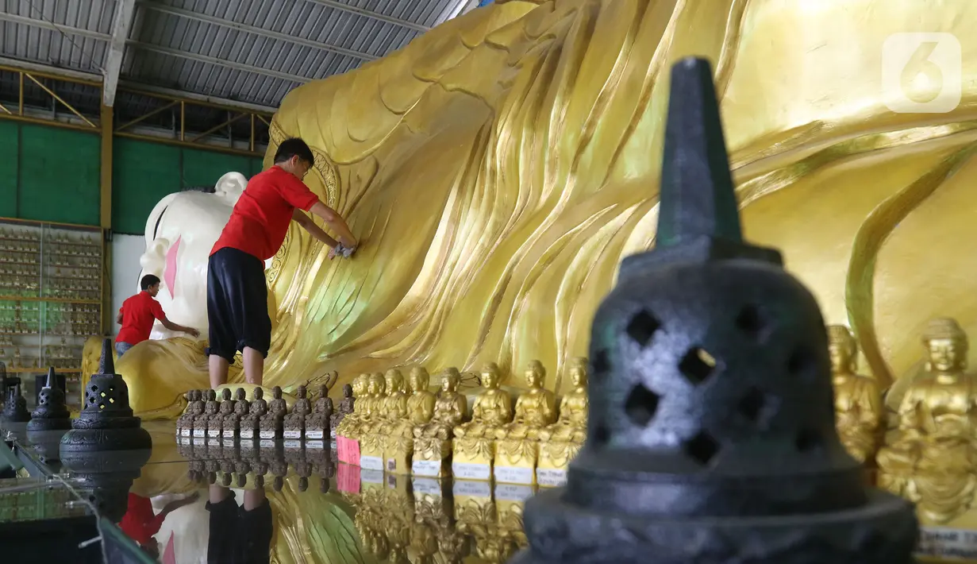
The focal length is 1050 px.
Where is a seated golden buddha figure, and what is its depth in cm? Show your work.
Location: (854, 397)
Endpoints: (837, 326), (870, 462)
Size in pixels = √((870 − 837)² + (462 − 326)²) = 140 px
Actual size ≈ 35.9 cm
Depth = focal length × actual size ÷ size in pixels = 1050 × 35.9 ÷ 140 = 269.2 cm
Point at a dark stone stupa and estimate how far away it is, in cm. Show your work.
Location: (105, 415)
Endpoints: (98, 452), (110, 339)
Size in pixels = √((110 − 98)² + (452 − 339)²) = 114 px
Actual size ≈ 47.6 cm
Depth = focal length × actual size ÷ size in pixels = 1050 × 47.6 ÷ 114 = 438.4 cm
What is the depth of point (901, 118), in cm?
329.0
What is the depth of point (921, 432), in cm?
258.9
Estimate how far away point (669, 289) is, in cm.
191.1
